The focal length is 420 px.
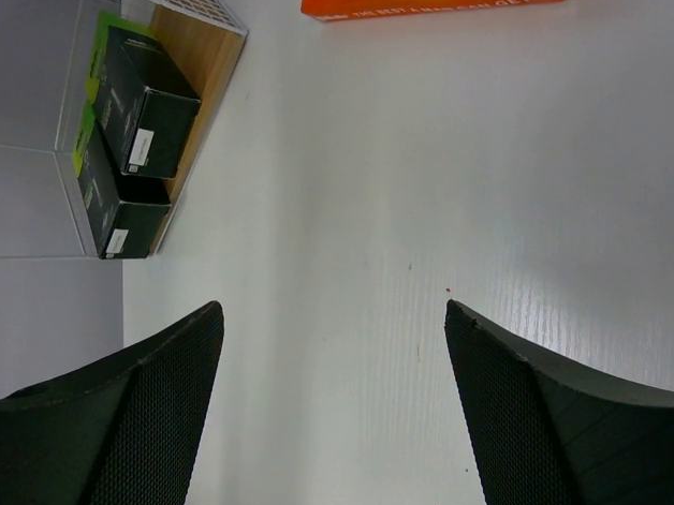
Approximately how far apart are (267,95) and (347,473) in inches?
12.39

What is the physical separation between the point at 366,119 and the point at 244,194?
6.12 inches

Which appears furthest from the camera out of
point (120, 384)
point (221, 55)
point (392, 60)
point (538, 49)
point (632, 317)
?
point (221, 55)

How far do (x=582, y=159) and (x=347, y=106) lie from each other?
0.162 m

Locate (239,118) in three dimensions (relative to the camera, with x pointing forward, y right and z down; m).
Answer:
(0.396, -0.092, -0.127)

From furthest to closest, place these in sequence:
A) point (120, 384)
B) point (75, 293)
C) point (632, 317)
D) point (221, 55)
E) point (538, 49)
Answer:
point (75, 293), point (221, 55), point (538, 49), point (632, 317), point (120, 384)

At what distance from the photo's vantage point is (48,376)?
0.616 m

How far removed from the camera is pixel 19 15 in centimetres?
55.3

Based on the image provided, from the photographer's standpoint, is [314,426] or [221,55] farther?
[221,55]

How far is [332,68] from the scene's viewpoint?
31.0 cm

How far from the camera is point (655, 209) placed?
7.02 inches

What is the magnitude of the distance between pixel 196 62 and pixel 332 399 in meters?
0.351

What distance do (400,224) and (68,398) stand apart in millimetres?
224

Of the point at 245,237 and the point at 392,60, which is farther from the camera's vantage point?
the point at 245,237

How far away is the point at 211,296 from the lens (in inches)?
17.43

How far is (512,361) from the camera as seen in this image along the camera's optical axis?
0.300ft

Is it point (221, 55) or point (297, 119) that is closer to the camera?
point (297, 119)

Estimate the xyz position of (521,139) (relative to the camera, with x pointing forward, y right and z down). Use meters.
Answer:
(0.217, 0.095, -0.058)

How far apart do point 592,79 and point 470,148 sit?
0.065 m

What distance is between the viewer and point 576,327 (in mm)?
201

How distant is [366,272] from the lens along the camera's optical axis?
0.961ft

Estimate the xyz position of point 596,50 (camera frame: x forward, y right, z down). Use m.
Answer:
(0.192, 0.119, -0.093)

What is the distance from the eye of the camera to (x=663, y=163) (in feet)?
0.577
